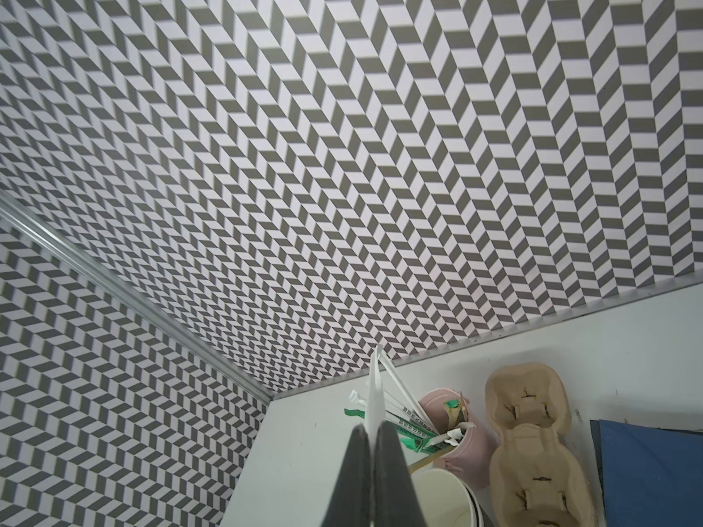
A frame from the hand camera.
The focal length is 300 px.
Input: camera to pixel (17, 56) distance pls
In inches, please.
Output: Pixel (17, 56) is at a depth of 18.1 inches.
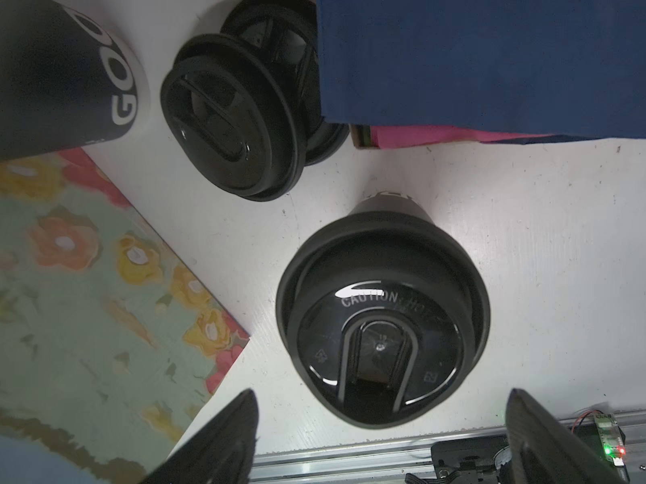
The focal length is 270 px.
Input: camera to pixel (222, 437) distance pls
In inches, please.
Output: Pixel (222, 437) is at a depth of 2.9 inches.
